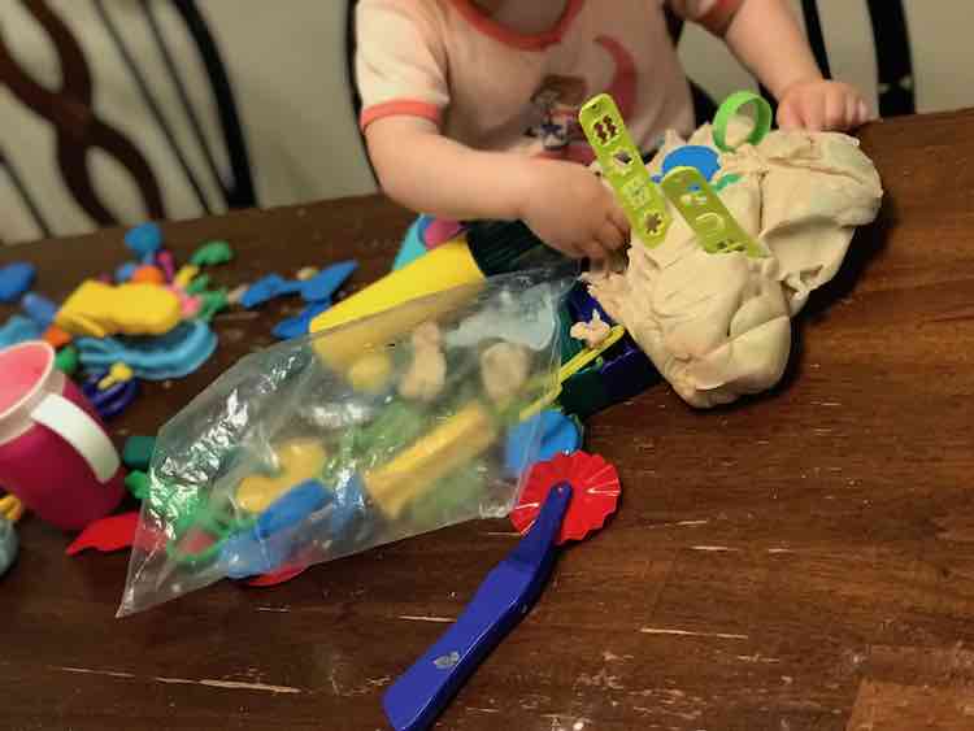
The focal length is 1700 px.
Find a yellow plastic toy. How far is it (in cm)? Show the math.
Pixel: (392, 296)
Edges: (316, 351), (474, 264)
Size in pixels = √((474 − 316)² + (351 − 264)²) = 180 px
Physical size ≈ 11.6 cm
Depth = focal length × physical size ÷ size in pixels = 1700 × 11.6 ÷ 180 = 109.6 cm
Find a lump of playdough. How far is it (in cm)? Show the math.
Pixel: (739, 290)
Edges: (656, 365), (853, 139)
Size in pixels = √((853 − 656)² + (365 − 139)²) = 300 px
Physical size ≈ 17.5 cm
Depth = focal length × physical size ÷ size in pixels = 1700 × 17.5 ÷ 300 = 99.2 cm
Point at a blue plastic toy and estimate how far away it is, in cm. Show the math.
Pixel: (286, 527)
Edges: (224, 566), (355, 487)
Size in pixels = √((355 − 224)² + (566 − 487)²) = 153 px
Physical size ≈ 9.1 cm
Depth = focal length × physical size ÷ size in pixels = 1700 × 9.1 ÷ 153 = 101.1 cm
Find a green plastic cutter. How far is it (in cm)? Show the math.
Pixel: (625, 169)
Edges: (591, 100), (660, 243)
Size in pixels = √((660 − 591)² + (243 − 100)²) = 159 px
Physical size ≈ 9.3 cm
Depth = focal length × physical size ÷ size in pixels = 1700 × 9.3 ÷ 159 = 99.4 cm
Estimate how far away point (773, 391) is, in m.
0.980
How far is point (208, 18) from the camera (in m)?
1.663
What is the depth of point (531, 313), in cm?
105.5
